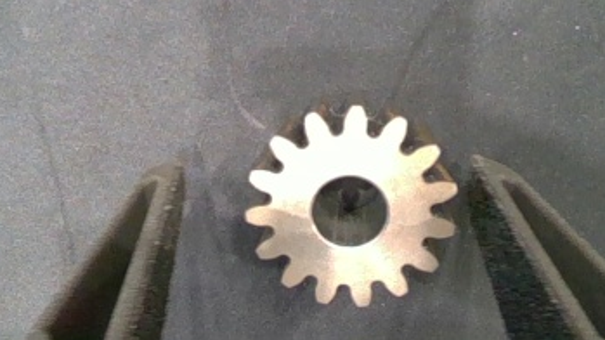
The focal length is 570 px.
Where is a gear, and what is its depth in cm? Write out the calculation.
Position in the image: (352, 163)
Opposite edges: (343, 285), (360, 105)
Size in the image = √((360 − 343)² + (285 − 105)²) = 181 px
Real size ≈ 3.7 cm
Depth = focal length × real size ÷ size in the image = 570 × 3.7 ÷ 181 = 11.7 cm
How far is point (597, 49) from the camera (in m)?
0.119
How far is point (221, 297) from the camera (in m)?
0.149
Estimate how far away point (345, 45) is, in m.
0.125
